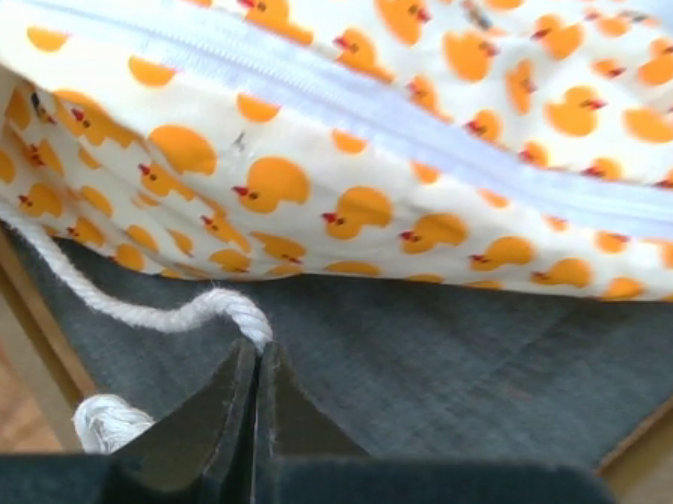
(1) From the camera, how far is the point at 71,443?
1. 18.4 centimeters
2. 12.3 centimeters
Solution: 1
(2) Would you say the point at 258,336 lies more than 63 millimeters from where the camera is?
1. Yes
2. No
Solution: 1
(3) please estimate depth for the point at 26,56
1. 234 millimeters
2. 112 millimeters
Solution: 2
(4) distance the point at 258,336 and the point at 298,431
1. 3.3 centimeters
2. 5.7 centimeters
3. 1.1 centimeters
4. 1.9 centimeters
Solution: 2
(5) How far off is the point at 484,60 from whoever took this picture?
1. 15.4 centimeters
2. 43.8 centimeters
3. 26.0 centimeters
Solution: 1
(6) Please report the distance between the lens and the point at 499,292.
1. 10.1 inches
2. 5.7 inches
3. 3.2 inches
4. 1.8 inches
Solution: 1
